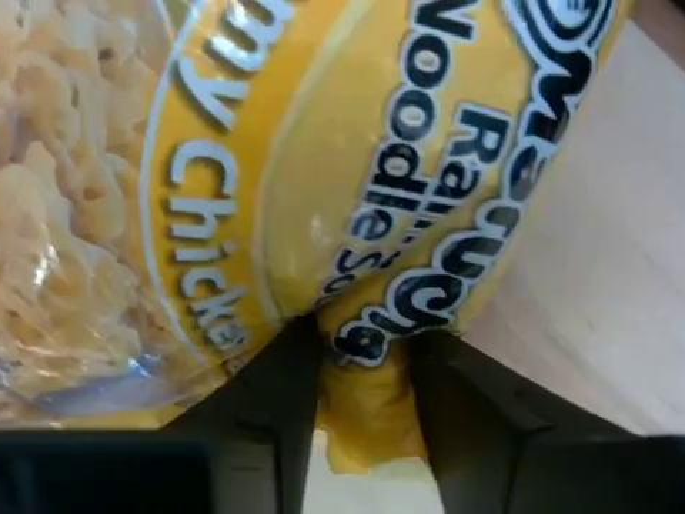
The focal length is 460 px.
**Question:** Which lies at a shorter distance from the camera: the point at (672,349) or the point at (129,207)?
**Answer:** point at (129,207)

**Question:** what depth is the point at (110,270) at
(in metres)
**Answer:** 0.062

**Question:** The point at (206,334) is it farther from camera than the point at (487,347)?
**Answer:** Nope

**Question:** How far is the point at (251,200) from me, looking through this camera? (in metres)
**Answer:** 0.061

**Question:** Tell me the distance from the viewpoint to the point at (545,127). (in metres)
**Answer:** 0.065

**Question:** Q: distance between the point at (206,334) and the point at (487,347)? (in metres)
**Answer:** 0.061

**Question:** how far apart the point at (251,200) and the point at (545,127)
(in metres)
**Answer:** 0.041

